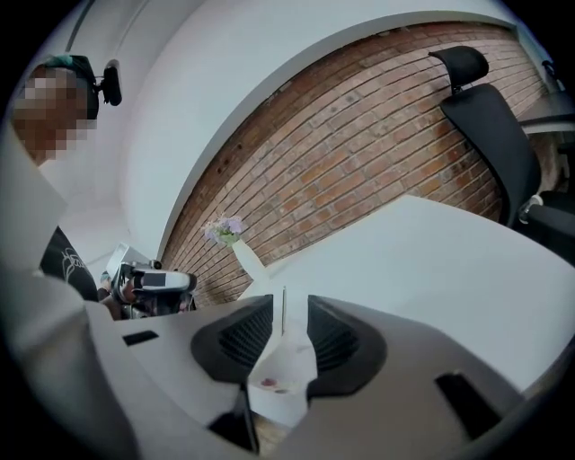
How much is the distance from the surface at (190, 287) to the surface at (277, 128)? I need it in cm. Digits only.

68.3

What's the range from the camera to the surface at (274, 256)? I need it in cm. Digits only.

78.4

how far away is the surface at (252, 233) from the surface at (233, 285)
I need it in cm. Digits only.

55.0

